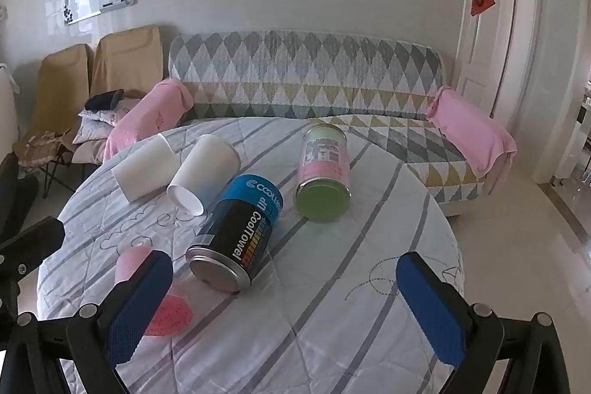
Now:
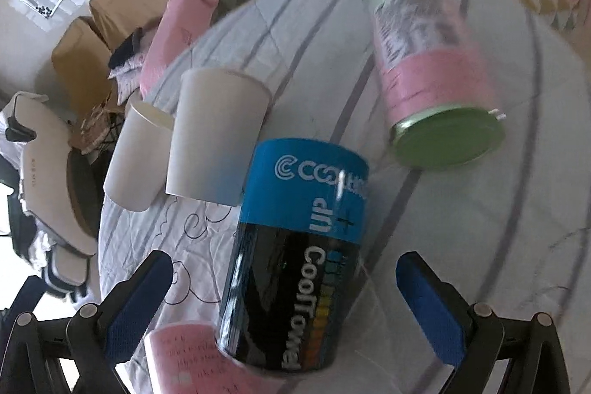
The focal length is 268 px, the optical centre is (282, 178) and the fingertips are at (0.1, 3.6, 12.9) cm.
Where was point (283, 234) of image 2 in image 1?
[245, 203]
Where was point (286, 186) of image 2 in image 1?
[250, 189]
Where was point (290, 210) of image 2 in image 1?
[250, 196]
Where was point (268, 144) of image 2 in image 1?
[244, 175]
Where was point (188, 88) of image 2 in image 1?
[205, 140]
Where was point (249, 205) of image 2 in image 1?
[231, 192]
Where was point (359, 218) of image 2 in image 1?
[275, 217]
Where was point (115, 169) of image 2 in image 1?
[131, 162]
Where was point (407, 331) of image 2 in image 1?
[292, 287]
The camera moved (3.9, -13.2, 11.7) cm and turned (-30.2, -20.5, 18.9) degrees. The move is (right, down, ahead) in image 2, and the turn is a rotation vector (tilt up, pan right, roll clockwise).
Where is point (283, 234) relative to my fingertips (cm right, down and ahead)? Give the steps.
Match in image 1: (245, 203)
Lens distortion: small
Without the rotation = (245, 203) rotated by (30.2, 20.5, -18.9) degrees = (329, 49)
Parallax in y = 49 - 234 = -185 px
Pixels from centre = 49 - 178 = -129 px
Depth = (focal length × move down - pixels from centre × move ahead) / parallax = (268 × (-13.2) - (-129) × 11.7) / (-185) = (-3537.6 - (-1509.3)) / (-185) = -2028.3 / (-185) = 11.0 cm
Right of the camera = (x - centre x) × depth / focal length = (283 - 282) × 11.0 / 268 = 0.0 cm
Down from the camera = (y - centre y) × depth / focal length = (234 - 178) × 11.0 / 268 = 2.3 cm
From the fingertips = (right, down, depth) - fingertips = (0.0, 2.3, 11.0) - (0.1, 3.6, 12.9) = (-0.1, -1.3, -1.9) cm
Between the fingers? maybe
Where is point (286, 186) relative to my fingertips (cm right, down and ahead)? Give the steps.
Match in image 1: (250, 189)
Lens distortion: small
Without the rotation = (250, 189) rotated by (30.2, 20.5, -18.9) degrees = (330, 30)
Parallax in y = 30 - 186 = -156 px
Pixels from centre = 30 - 178 = -148 px
Depth = (focal length × move down - pixels from centre × move ahead) / parallax = (268 × (-13.2) - (-148) × 11.7) / (-156) = (-3537.6 - (-1731.6)) / (-156) = -1806 / (-156) = 11.6 cm
Right of the camera = (x - centre x) × depth / focal length = (286 - 282) × 11.6 / 268 = 0.2 cm
Down from the camera = (y - centre y) × depth / focal length = (186 - 178) × 11.6 / 268 = 0.3 cm
From the fingertips = (right, down, depth) - fingertips = (0.2, 0.3, 11.6) - (0.1, 3.6, 12.9) = (0.1, -3.3, -1.3) cm
Between the fingers? no
